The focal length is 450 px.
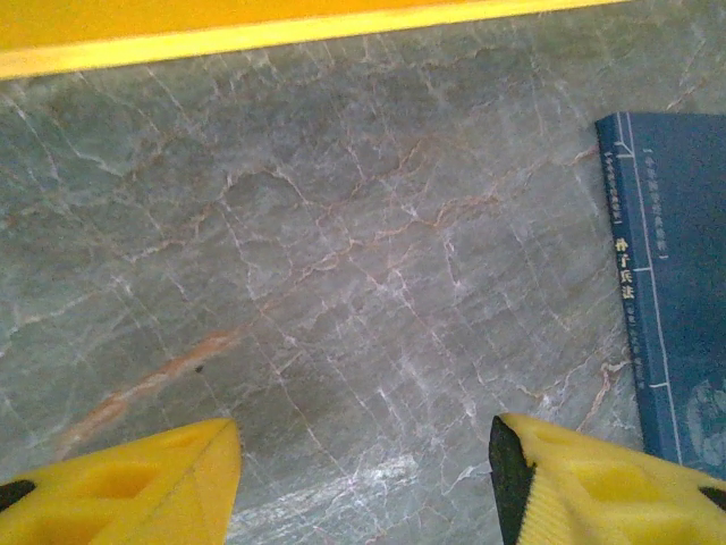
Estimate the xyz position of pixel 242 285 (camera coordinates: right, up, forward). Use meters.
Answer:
(-0.035, -0.004, 0.137)

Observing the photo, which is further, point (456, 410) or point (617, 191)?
point (617, 191)

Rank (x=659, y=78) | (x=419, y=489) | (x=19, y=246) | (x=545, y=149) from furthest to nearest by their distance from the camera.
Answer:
(x=659, y=78), (x=545, y=149), (x=419, y=489), (x=19, y=246)

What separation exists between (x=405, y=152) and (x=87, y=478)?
0.13 metres

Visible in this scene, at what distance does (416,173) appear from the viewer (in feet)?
0.53

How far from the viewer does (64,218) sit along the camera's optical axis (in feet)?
0.40

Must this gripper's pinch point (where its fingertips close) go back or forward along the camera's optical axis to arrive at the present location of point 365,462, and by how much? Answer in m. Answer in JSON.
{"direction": "forward", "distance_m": 0.052}

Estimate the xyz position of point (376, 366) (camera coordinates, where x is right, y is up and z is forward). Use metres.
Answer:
(0.006, -0.031, 0.150)

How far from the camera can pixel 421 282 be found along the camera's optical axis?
0.16m

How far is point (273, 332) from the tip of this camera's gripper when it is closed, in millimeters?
55

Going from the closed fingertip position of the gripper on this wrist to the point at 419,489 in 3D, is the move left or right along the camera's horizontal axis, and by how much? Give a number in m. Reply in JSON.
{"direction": "right", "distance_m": 0.020}

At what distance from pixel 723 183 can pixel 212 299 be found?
23.6 cm

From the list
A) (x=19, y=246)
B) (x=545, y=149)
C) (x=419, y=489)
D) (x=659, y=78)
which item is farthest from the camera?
(x=659, y=78)

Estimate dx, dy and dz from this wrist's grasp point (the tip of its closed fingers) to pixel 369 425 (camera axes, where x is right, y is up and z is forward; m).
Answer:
(0.003, -0.015, 0.054)

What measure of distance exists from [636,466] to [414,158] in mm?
120

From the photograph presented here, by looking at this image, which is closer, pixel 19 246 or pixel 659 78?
pixel 19 246

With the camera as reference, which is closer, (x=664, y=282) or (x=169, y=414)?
(x=169, y=414)

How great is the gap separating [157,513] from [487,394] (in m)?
0.13

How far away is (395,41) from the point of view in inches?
6.42

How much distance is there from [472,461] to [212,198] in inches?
4.99

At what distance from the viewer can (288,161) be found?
145 mm

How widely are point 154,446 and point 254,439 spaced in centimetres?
6.0

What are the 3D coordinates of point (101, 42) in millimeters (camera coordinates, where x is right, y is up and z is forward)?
(-70, 63, 121)

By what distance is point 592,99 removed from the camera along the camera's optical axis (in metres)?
0.20

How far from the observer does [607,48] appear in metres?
0.20

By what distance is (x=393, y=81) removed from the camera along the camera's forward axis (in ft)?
0.53

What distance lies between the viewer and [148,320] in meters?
0.13
